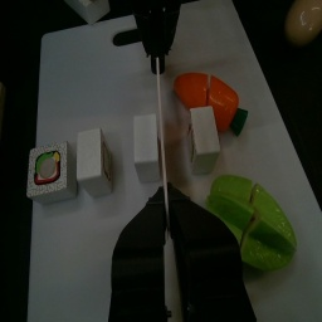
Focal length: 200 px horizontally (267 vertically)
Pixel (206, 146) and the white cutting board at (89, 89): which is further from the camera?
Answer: The white cutting board at (89, 89).
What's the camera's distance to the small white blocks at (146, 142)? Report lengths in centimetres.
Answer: Roughly 20.0 cm.
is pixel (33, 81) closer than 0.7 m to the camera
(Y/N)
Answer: Y.
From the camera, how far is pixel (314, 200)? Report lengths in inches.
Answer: Roughly 8.2 in.
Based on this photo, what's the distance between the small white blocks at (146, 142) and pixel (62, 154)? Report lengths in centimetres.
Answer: Roughly 9.3 cm.
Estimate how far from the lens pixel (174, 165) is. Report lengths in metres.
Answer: Roughly 0.228 m.
